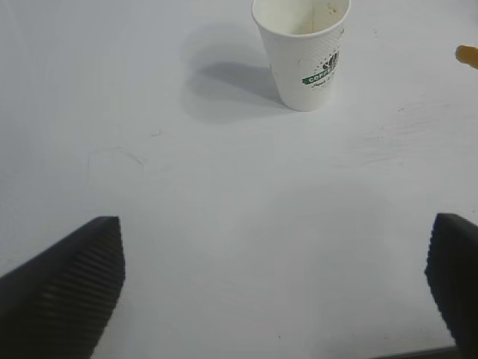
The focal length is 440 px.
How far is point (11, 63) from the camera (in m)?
0.57
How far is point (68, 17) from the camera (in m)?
0.62
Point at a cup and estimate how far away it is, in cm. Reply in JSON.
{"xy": [300, 11], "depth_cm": 46.7}
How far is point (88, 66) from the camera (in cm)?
55.5
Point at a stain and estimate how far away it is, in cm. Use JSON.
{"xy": [469, 56], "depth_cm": 50.7}
